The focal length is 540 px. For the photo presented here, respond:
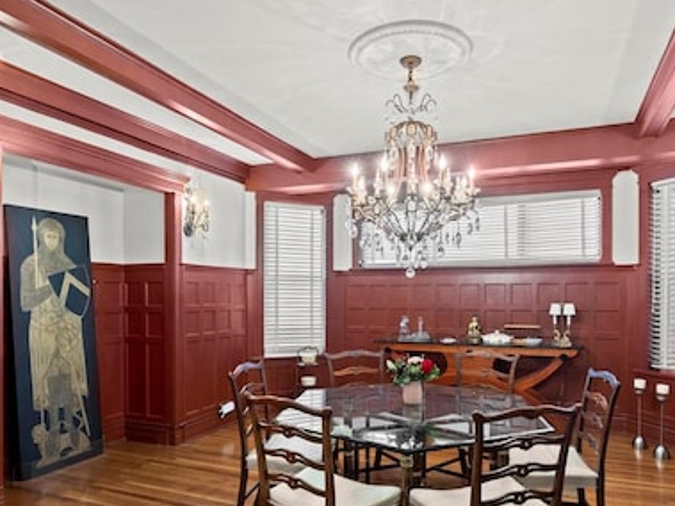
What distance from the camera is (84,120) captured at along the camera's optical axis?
4082 mm

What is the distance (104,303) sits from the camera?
5169 millimetres

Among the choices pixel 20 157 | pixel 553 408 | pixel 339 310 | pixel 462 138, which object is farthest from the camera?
pixel 339 310

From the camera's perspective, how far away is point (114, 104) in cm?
416

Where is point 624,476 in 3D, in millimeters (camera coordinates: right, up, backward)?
(2169, -1689, -3834)

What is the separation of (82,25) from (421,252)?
2.27 m

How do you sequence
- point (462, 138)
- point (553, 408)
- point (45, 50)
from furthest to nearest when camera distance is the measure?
point (462, 138), point (45, 50), point (553, 408)

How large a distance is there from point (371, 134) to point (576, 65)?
1.95 meters

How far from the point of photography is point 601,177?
17.1 ft

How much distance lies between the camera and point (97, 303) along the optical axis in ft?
16.7

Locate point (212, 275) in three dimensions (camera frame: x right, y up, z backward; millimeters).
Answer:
(-1265, -242, -5551)

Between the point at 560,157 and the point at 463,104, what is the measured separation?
1289 mm

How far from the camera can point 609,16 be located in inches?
110

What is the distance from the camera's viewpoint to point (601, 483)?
2705 mm

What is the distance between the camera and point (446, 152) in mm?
5281

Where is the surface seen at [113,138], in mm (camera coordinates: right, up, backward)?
(-1769, 897, -4414)

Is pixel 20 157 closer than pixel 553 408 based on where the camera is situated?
No

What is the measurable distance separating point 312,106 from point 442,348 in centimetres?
262

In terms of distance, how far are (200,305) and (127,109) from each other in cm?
198

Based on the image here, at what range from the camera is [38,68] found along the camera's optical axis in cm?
351

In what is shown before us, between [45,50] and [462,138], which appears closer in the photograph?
[45,50]

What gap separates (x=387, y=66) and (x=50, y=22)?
1.81 metres

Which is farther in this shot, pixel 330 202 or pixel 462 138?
pixel 330 202
